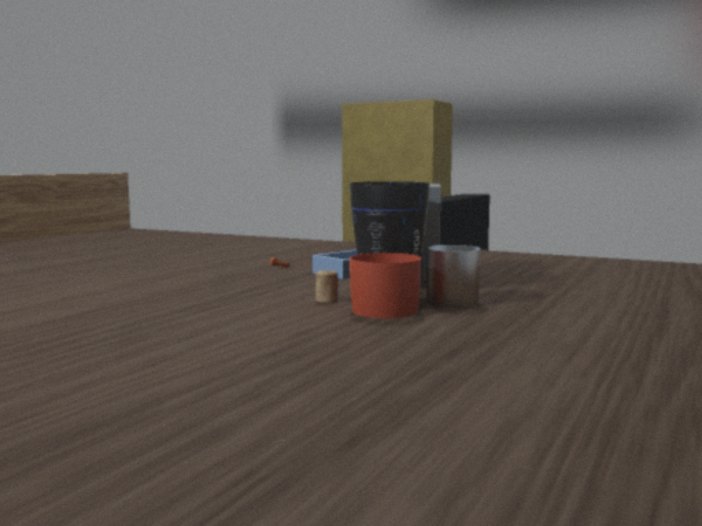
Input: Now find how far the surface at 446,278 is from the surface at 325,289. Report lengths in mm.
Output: 106
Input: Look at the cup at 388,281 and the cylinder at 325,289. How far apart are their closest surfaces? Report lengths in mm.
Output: 25
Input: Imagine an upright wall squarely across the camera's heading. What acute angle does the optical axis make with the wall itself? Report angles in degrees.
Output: 81
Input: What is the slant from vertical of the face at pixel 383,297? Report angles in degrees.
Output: 4
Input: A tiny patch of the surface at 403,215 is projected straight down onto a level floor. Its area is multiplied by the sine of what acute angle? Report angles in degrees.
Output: 6
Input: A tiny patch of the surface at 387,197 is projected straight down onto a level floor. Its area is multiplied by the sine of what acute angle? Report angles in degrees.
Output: 4
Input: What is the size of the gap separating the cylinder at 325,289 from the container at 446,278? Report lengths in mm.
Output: 79
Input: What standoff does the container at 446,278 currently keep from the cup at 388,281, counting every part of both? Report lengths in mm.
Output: 16
